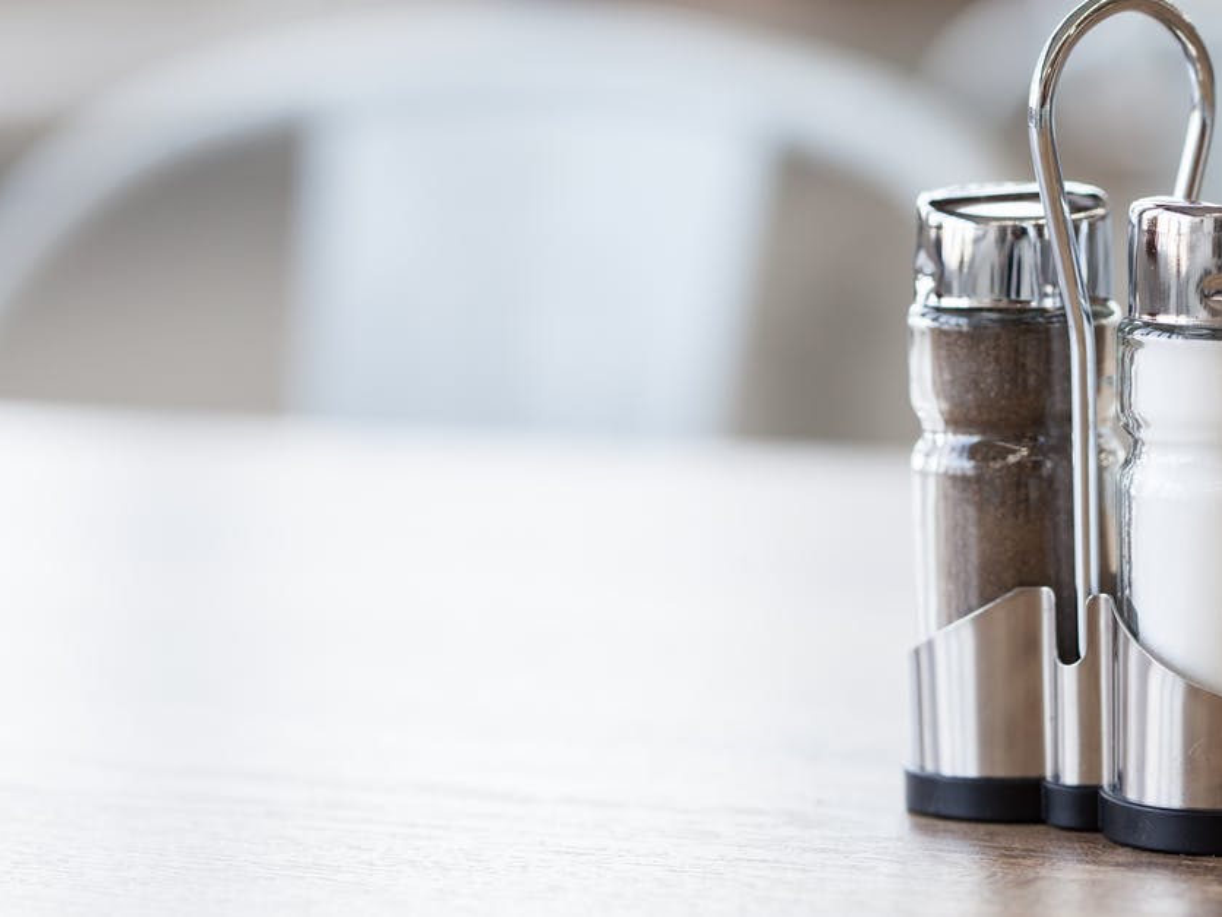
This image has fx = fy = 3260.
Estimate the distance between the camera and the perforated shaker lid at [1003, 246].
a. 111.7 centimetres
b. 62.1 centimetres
b
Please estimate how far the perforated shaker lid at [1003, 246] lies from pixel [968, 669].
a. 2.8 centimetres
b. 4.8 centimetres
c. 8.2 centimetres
c
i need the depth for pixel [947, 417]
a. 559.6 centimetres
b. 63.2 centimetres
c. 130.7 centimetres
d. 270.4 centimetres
b
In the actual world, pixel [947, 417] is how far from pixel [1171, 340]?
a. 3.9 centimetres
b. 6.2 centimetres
b
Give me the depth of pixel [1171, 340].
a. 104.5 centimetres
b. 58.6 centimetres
b
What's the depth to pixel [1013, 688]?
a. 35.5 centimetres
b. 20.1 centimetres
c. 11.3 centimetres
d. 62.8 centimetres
d
